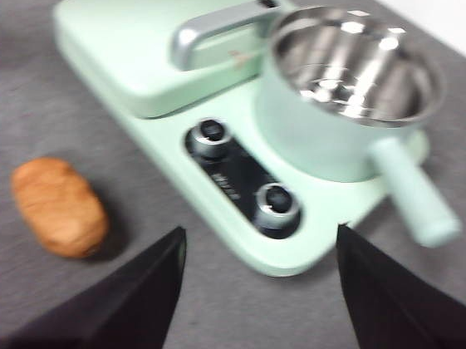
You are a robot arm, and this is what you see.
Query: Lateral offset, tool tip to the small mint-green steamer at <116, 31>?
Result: left: 140mm
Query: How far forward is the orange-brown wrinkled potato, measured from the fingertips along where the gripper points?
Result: 151mm
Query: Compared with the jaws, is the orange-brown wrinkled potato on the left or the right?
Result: left
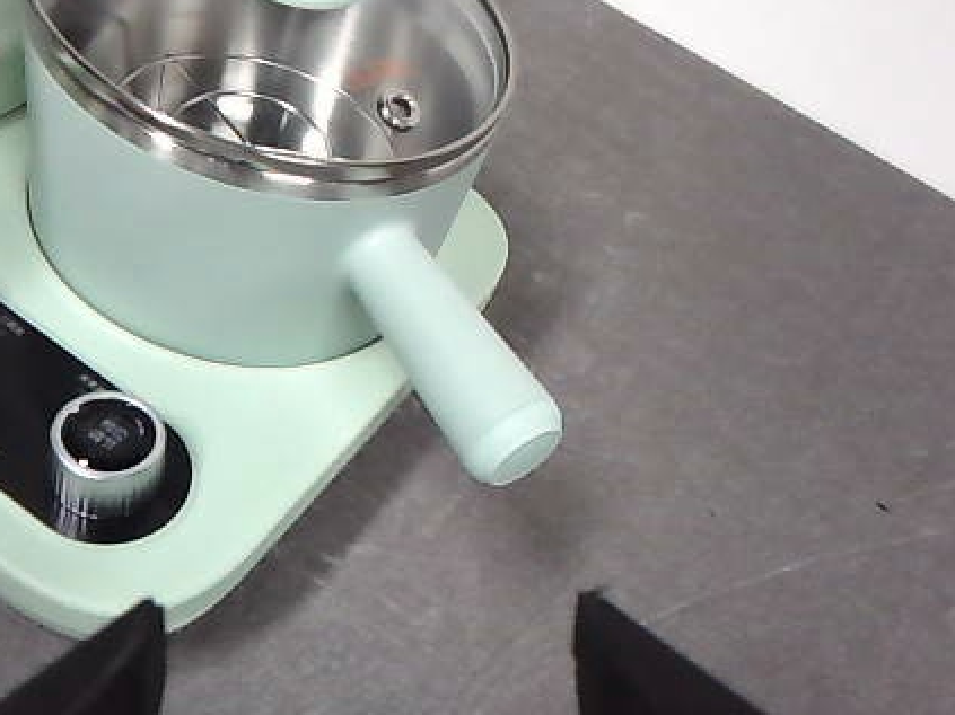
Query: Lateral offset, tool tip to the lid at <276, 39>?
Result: left: 32mm
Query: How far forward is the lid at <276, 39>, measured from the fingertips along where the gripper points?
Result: 265mm
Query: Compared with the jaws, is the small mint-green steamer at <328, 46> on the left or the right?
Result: left
